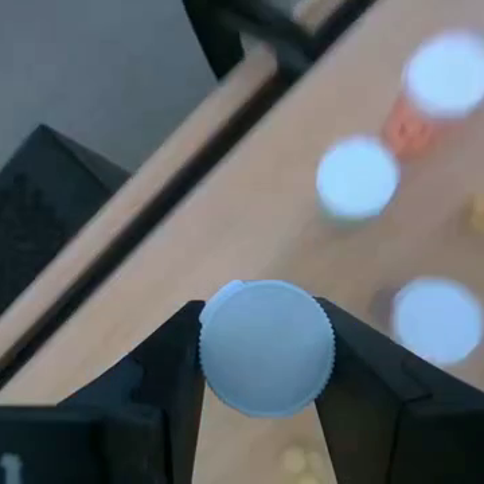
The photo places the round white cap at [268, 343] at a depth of eight centimetres.
